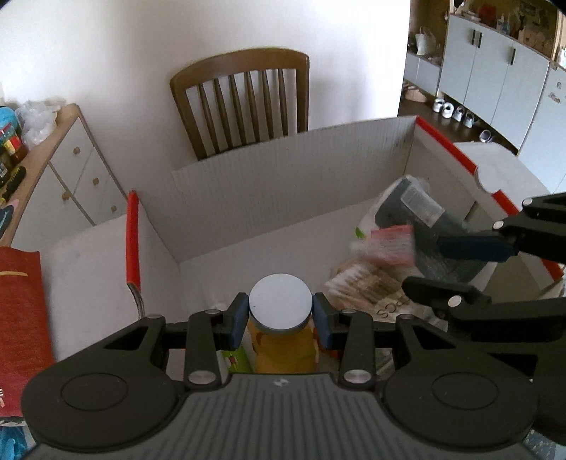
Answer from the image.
<question>Which is further into the scene, pixel (122, 361) or pixel (79, 186)?
[A] pixel (79, 186) [B] pixel (122, 361)</question>
<answer>A</answer>
<question>Which is further into the scene, pixel (294, 81) or pixel (404, 111)?
[A] pixel (404, 111) [B] pixel (294, 81)</question>
<answer>A</answer>
<question>Which is further into the scene, pixel (435, 309) or pixel (123, 49)?
[A] pixel (123, 49) [B] pixel (435, 309)</question>
<answer>A</answer>
<question>If I'm looking through this camera, how far away is pixel (357, 436)?
[A] 7.3 centimetres [B] 4.0 centimetres [C] 1.2 centimetres [D] 2.2 centimetres</question>
<answer>B</answer>
